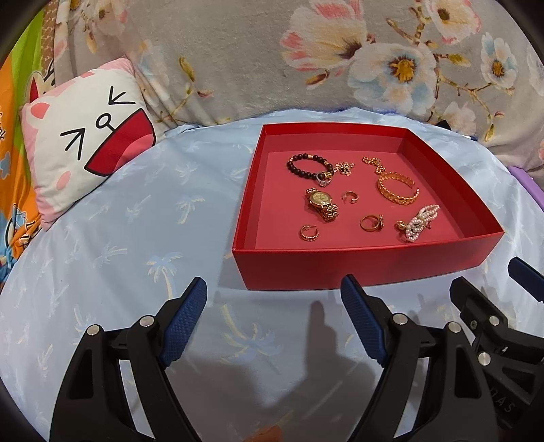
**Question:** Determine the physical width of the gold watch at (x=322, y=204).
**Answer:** 2.2 centimeters

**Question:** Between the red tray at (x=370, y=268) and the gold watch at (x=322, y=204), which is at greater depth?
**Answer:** the gold watch

